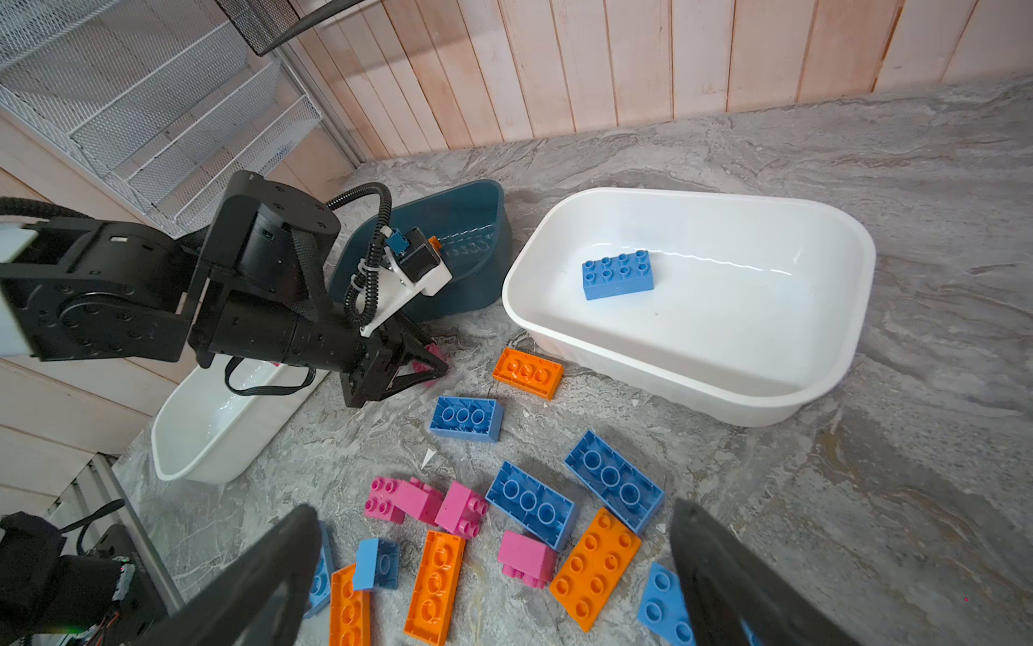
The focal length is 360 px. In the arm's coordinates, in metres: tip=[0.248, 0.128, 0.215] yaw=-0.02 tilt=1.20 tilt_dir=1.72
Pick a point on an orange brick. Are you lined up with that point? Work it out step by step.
Orange brick: at (582, 586)
Where the gripper would land if lowered vertically: (609, 590)
Gap right in the picture ≈ -0.017 m
Gap up in the picture ≈ 0.003 m
Picture right, in the arm's axes = (cos(yaw), sin(yaw)) = (cos(-0.02), sin(-0.02)) = (1.000, -0.020)
Picture up, in the arm's axes = (-sin(yaw), cos(yaw)) = (0.020, 1.000)
Move = gap right × picture right + gap up × picture up = -0.017 × (1.000, -0.020) + 0.003 × (0.020, 1.000) = (-0.017, 0.003) m
New position = tip + move = (0.248, 0.128) + (-0.017, 0.003) = (0.231, 0.131) m
Distance to move = √((-0.017)² + 0.003²) = 0.017 m
Lined up (within 0.02 m)? 0.017 < 0.02, so yes
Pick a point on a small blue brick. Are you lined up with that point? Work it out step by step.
Small blue brick: at (608, 474)
Where the gripper would land if lowered vertically: (609, 590)
Gap right in the picture ≈ 0.014 m
Gap up in the picture ≈ 0.064 m
Picture right, in the arm's axes = (cos(yaw), sin(yaw)) = (cos(-0.02), sin(-0.02)) = (1.000, -0.020)
Picture up, in the arm's axes = (-sin(yaw), cos(yaw)) = (0.020, 1.000)
Move = gap right × picture right + gap up × picture up = 0.014 × (1.000, -0.020) + 0.064 × (0.020, 1.000) = (0.015, 0.064) m
New position = tip + move = (0.248, 0.128) + (0.015, 0.064) = (0.263, 0.192) m
Distance to move = √(0.015² + 0.064²) = 0.066 m
Lined up (within 0.02 m)? 0.066 ≥ 0.02, so no
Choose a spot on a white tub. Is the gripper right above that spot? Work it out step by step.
White tub: at (737, 339)
Where the gripper would land if lowered vertically: (609, 590)
Gap right in the picture ≈ 0.134 m
Gap up in the picture ≈ 0.149 m
Picture right, in the arm's axes = (cos(yaw), sin(yaw)) = (cos(-0.02), sin(-0.02)) = (1.000, -0.020)
Picture up, in the arm's axes = (-sin(yaw), cos(yaw)) = (0.020, 1.000)
Move = gap right × picture right + gap up × picture up = 0.134 × (1.000, -0.020) + 0.149 × (0.020, 1.000) = (0.137, 0.146) m
New position = tip + move = (0.248, 0.128) + (0.137, 0.146) = (0.385, 0.274) m
Distance to move = √(0.137² + 0.146²) = 0.200 m
Lined up (within 0.02 m)? 0.200 ≥ 0.02, so no
